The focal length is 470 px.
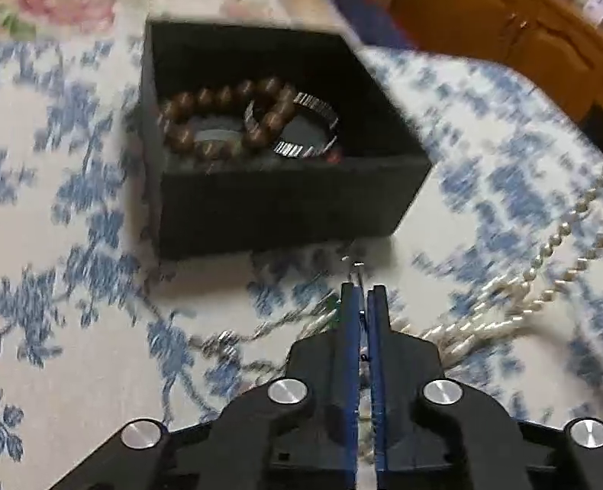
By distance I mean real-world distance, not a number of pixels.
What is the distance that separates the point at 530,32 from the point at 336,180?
145.8 cm

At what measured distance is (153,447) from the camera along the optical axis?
0.071 meters

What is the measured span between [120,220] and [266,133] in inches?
3.54

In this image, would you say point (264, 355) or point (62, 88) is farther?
point (62, 88)

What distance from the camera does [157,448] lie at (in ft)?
0.232

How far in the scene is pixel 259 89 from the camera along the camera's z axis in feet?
0.892

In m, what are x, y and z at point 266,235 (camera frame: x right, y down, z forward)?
(-0.016, -0.004, 0.219)

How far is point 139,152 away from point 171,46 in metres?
0.063

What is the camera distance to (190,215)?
19.0 centimetres

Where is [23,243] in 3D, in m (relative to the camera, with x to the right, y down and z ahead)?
(-0.131, 0.003, 0.193)

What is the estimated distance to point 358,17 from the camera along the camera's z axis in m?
1.161

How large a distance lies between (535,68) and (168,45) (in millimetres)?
1420

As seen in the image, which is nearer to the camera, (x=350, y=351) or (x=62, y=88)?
(x=350, y=351)

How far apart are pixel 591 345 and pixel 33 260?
11.92 inches

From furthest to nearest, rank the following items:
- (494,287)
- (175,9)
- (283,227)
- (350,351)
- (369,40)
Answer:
(369,40) → (175,9) → (494,287) → (283,227) → (350,351)

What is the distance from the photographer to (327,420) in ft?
0.270

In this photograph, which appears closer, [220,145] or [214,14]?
[220,145]

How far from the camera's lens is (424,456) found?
0.072m

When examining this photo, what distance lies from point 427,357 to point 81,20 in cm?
100.3

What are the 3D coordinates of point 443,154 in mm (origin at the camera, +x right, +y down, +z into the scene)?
(102, -64, 323)

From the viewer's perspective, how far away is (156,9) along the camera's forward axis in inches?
36.71

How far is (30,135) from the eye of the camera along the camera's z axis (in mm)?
233

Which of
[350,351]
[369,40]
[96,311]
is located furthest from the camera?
[369,40]
